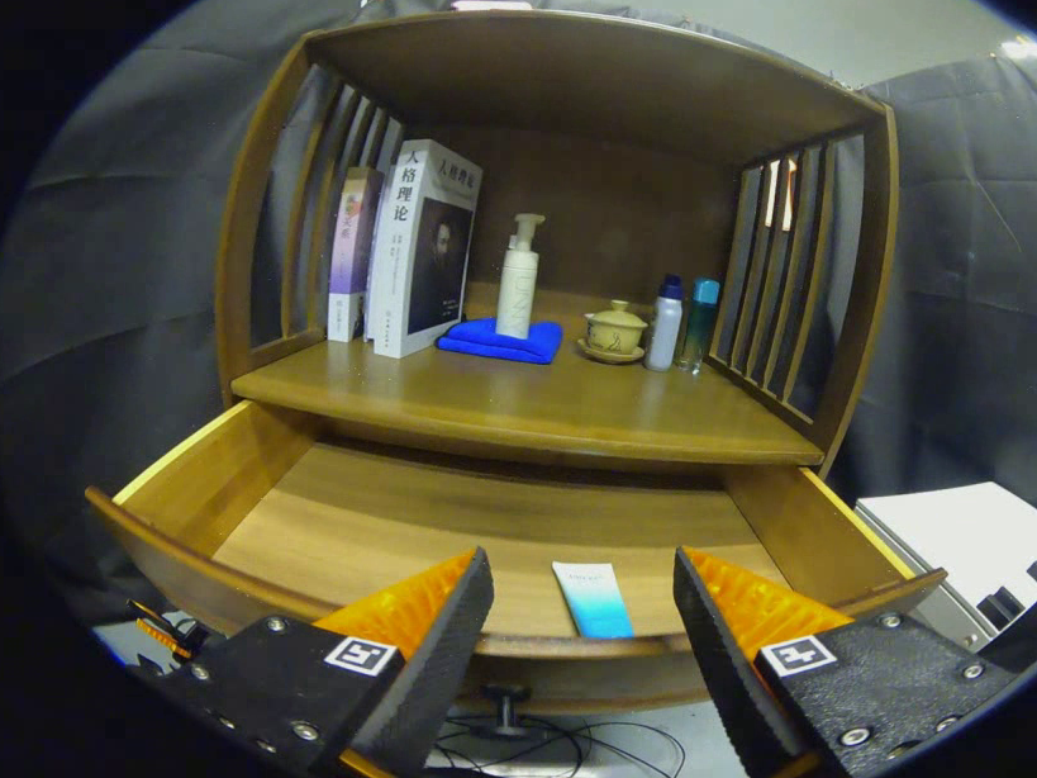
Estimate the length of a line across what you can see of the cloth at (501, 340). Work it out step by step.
Actual span ≈ 14.6 cm
Edges: (442, 336), (560, 344)
Apparent span = sqrt((560 - 442)^2 + (344 - 336)^2) = 118 px
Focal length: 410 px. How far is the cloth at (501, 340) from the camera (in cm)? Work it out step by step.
Depth = focal length * actual span / apparent span = 410 * 14.6 / 118 = 50.7 cm
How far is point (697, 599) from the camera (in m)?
0.11
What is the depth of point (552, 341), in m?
0.54
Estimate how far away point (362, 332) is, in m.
0.46
